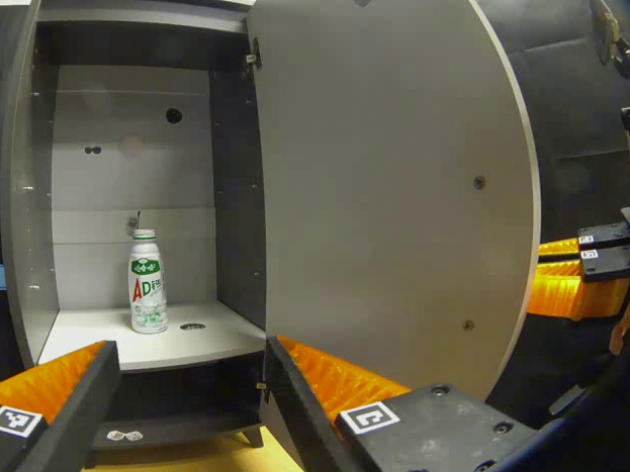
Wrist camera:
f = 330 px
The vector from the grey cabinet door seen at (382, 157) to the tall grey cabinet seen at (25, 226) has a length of 45 cm.
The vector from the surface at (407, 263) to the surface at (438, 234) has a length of 4 cm.
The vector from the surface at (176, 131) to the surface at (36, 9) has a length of 42 cm.
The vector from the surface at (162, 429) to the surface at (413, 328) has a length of 48 cm.
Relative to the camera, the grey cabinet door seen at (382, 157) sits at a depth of 28 cm.
